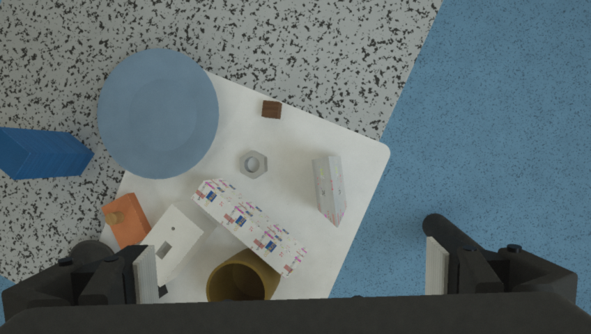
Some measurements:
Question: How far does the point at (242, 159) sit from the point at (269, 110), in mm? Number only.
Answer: 85

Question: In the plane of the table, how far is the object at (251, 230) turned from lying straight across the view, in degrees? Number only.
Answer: 38

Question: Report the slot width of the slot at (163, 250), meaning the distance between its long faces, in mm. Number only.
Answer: 14

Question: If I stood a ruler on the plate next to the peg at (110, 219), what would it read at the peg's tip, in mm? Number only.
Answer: 22

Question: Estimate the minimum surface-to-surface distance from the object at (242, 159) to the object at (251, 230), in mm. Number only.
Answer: 29

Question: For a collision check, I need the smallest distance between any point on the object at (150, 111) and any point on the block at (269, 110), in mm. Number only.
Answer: 66

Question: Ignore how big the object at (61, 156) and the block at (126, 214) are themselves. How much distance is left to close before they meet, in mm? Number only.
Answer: 72

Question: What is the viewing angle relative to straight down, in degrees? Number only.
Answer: 10

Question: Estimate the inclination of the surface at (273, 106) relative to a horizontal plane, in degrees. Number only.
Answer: 0

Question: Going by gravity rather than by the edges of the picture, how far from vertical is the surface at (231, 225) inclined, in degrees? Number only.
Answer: 90

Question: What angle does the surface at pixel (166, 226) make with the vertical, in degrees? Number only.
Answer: 90

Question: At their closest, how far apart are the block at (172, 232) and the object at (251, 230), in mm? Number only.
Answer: 33

